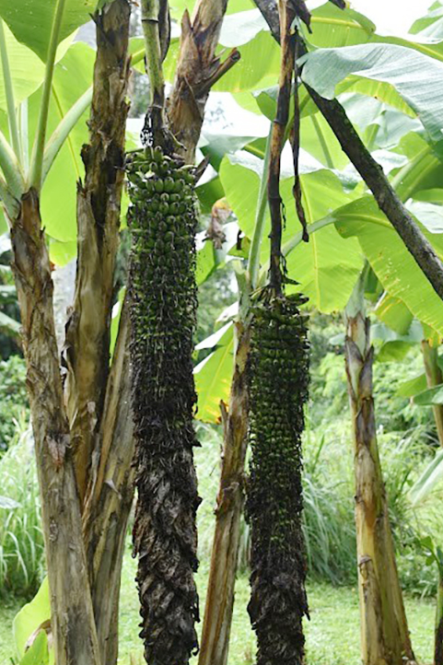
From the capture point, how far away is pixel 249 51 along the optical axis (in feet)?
8.76

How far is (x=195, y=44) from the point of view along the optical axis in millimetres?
1956

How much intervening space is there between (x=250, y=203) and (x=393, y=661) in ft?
6.42

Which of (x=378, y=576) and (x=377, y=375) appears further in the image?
(x=377, y=375)

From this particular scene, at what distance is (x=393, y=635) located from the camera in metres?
3.61

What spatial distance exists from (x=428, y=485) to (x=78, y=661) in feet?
8.31

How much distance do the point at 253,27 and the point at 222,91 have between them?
1.10 feet

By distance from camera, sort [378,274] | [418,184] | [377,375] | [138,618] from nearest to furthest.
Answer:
[378,274] < [418,184] < [138,618] < [377,375]

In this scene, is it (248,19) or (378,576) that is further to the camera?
(378,576)

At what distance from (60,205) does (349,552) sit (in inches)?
149

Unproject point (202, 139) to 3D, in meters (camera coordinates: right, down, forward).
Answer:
(-0.06, -0.56, 2.73)

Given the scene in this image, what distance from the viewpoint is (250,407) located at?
4.85 feet

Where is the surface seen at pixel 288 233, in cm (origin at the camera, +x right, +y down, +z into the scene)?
(19, -27, 261)

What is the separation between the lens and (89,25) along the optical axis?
21.6 ft

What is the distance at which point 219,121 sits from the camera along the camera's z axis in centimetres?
1402

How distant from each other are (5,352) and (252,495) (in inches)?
419

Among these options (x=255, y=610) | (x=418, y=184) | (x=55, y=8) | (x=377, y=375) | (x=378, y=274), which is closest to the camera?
(x=255, y=610)

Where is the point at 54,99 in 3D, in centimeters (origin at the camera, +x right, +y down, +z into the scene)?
(-46, -64, 260)

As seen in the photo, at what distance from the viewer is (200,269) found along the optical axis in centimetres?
264

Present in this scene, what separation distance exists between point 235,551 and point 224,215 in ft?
5.12

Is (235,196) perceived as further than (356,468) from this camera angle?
No

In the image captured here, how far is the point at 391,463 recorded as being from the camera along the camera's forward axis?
6.57m

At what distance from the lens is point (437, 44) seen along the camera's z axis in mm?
2061
